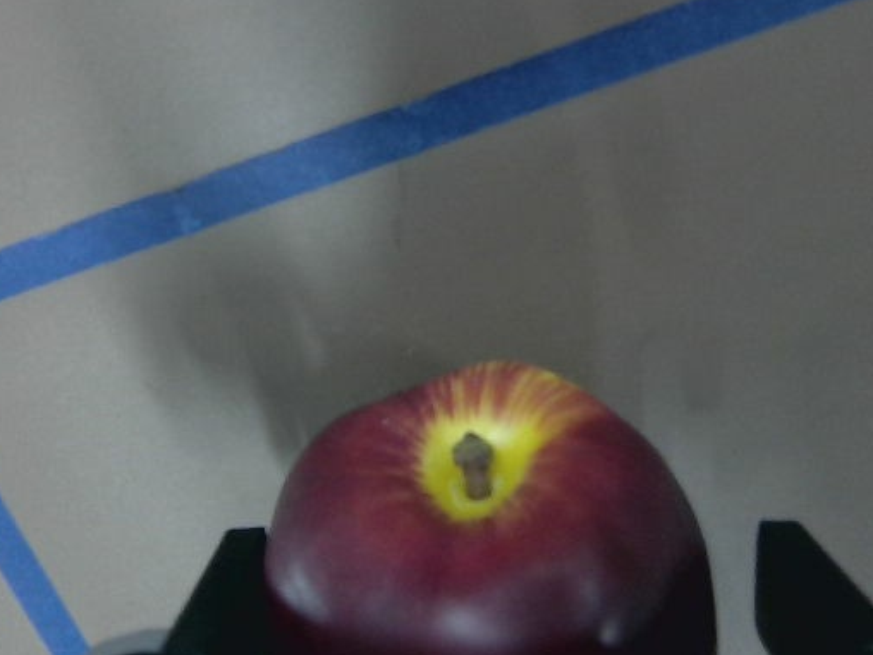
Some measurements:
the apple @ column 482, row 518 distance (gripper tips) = 1.5 inches.
